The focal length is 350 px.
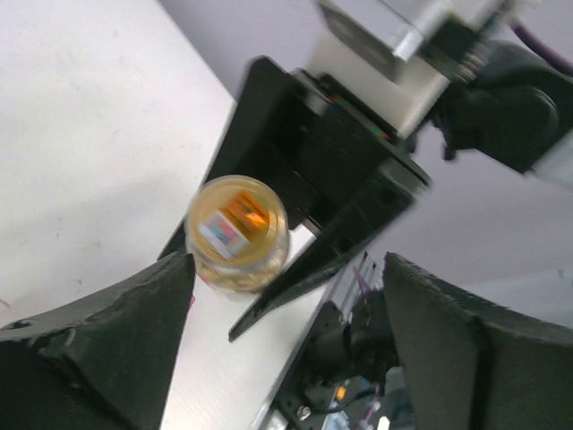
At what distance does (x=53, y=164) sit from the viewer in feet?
1.131

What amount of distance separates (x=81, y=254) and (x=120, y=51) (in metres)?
0.333

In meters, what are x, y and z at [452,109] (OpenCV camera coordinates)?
(0.099, -0.065, 0.209)

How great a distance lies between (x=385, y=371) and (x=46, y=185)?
38.7cm

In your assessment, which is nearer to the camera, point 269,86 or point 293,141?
point 269,86

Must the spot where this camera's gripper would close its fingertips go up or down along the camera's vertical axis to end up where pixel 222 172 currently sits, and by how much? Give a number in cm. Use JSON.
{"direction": "up", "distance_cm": 4.2}

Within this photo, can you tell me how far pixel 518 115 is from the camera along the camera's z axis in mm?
198

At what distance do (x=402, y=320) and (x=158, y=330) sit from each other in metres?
0.081

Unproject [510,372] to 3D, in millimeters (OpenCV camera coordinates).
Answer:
(40, 28, 62)

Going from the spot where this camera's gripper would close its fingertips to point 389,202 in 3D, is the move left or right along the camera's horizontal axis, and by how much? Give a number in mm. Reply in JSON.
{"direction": "right", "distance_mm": 45}

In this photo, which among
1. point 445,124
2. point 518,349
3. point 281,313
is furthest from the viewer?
point 281,313

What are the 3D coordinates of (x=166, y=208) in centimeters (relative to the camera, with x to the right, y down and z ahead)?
(-14.3, -1.2, 41.7)

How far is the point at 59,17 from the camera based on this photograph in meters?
0.451

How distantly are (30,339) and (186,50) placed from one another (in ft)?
2.209

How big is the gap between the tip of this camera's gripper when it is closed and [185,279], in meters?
0.042

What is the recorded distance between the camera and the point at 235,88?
27.16 inches

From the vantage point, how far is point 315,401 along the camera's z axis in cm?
41.4

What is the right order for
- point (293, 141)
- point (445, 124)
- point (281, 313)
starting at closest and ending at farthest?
1. point (293, 141)
2. point (445, 124)
3. point (281, 313)

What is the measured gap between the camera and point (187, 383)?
0.329 m

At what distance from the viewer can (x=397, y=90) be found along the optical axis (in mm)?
154

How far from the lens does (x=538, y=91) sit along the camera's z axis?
194 mm

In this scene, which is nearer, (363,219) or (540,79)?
(363,219)

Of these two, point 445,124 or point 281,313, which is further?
point 281,313

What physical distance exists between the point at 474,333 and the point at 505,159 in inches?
7.27

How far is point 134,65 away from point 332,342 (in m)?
0.472

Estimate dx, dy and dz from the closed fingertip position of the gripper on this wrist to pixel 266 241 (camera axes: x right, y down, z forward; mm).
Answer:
(-8, -9, -11)

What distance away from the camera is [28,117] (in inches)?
13.84
